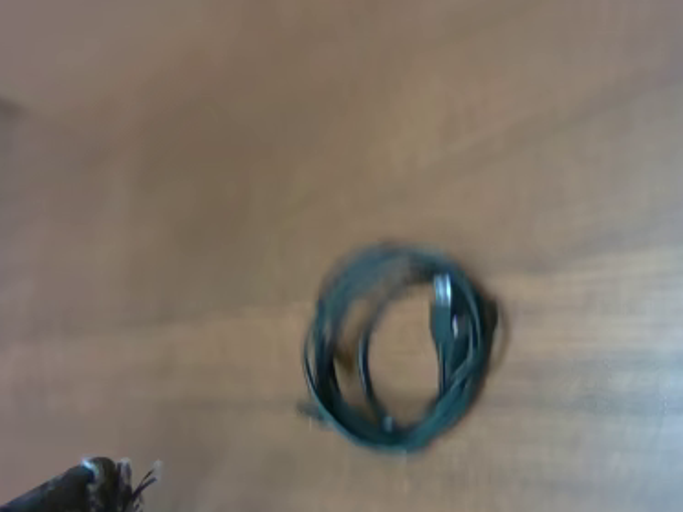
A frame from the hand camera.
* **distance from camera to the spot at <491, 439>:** 357 mm.
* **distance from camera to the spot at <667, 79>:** 331 mm.
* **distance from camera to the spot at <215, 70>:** 670 mm.
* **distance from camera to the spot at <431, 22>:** 472 mm.
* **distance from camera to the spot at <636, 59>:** 347 mm.
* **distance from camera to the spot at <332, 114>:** 526 mm.
